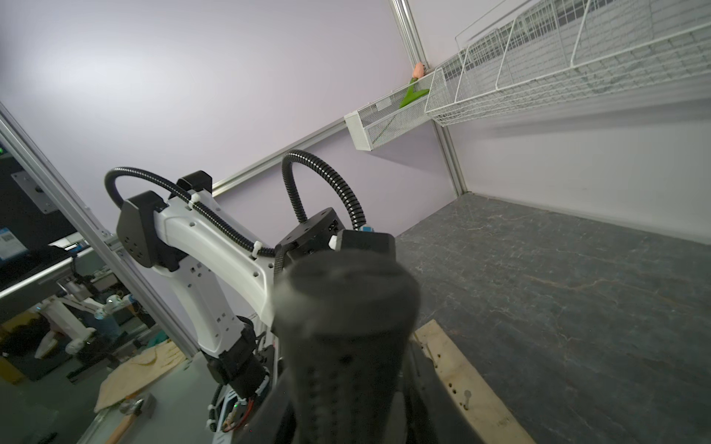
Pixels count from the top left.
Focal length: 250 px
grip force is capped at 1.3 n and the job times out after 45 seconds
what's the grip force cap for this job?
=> the grip force is capped at 1.3 n.
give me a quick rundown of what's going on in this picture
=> a blurry dark rounded object fills the front of the view, with a white and black robot arm behind it. there's a grey marbled surface on the right with white wire shelving above it, and a piece of pale wood near the bottom. off to the left you can see a cluttered work area beyond a metal frame.
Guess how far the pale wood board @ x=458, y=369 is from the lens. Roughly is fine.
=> 13in
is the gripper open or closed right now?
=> can't tell from this view
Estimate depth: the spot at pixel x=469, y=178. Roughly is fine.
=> 34in
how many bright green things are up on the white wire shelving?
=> there's one bright green thing up there.
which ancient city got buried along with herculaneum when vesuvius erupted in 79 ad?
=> pompeii
